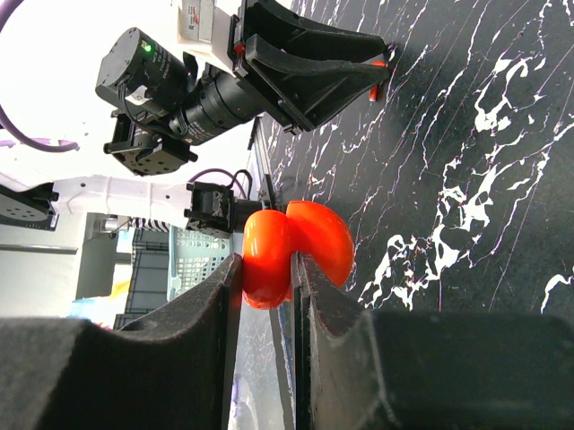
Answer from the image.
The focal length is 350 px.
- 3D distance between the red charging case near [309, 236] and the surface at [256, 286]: 3.0 cm
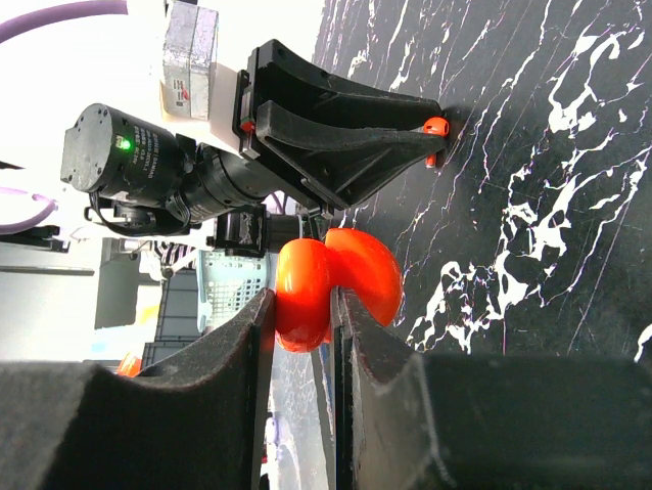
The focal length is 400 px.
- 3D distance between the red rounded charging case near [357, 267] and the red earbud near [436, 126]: 15.8 cm
